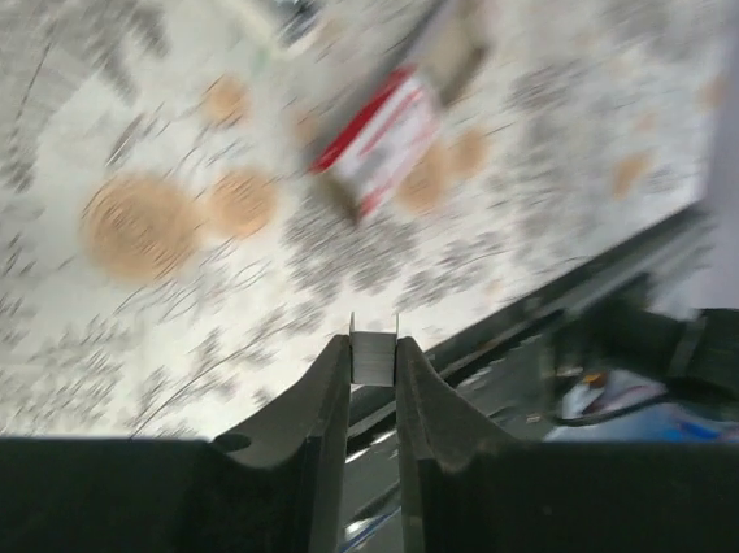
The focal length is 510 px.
depth at point (566, 35) - 33 centimeters
point (516, 36) z distance from camera - 30 centimeters
point (725, 8) range from camera - 51 centimeters
depth to point (463, 74) - 28 centimeters
point (661, 362) observed depth - 42 centimeters
